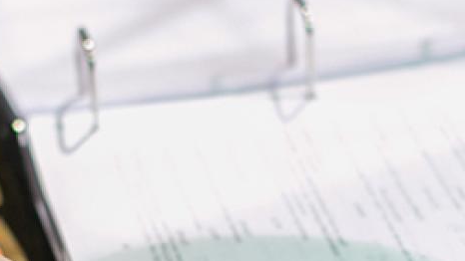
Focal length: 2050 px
* **the binder ring seen at <82, 92> camera range (cm):** 92.7
* **point <152, 57> camera range (cm):** 97.2
* **point <427, 213> camera range (cm):** 82.3
* **point <232, 61> camera range (cm):** 96.5
* **point <5, 58> camera range (cm):** 96.9
* **Euclidean the binder ring seen at <82, 92>–point <5, 58> (cm):** 6.1
